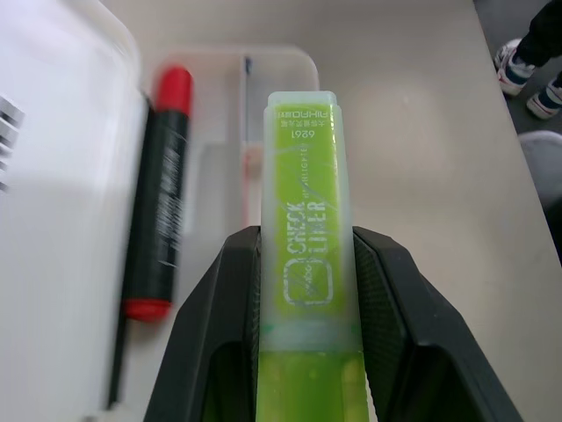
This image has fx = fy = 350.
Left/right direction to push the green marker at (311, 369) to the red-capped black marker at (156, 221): left.
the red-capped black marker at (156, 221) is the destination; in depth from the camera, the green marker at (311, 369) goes farther
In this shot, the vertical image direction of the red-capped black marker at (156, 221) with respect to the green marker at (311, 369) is up.
